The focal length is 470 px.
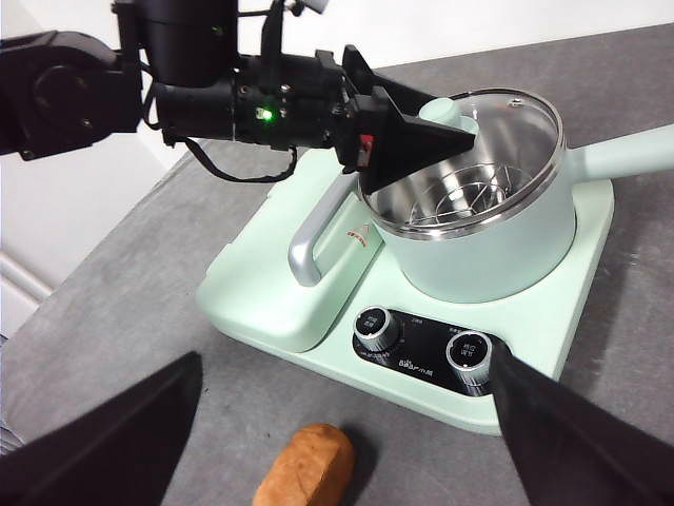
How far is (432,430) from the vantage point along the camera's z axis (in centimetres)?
38.4

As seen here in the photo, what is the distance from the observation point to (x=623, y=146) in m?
0.336

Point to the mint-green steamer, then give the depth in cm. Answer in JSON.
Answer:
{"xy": [496, 253], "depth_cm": 33.5}

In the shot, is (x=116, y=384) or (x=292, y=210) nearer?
(x=292, y=210)

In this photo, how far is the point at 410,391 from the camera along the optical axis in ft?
1.160

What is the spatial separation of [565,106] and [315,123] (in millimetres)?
395

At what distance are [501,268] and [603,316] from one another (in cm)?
10.9

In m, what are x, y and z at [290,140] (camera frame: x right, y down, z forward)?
(-0.037, -0.074, 0.319)

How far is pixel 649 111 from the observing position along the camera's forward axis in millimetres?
509

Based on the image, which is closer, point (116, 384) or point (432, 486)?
point (432, 486)

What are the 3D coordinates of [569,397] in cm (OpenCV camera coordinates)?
(4.4, 2.9, 9.4)

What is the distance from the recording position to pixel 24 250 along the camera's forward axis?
1355mm

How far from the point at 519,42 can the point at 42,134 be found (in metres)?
0.656

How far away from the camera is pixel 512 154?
1.212ft

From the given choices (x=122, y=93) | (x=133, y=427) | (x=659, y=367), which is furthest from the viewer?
(x=659, y=367)

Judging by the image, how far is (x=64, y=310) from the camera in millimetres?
775

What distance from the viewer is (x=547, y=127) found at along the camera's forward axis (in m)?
0.341

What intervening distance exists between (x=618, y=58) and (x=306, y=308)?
19.76 inches
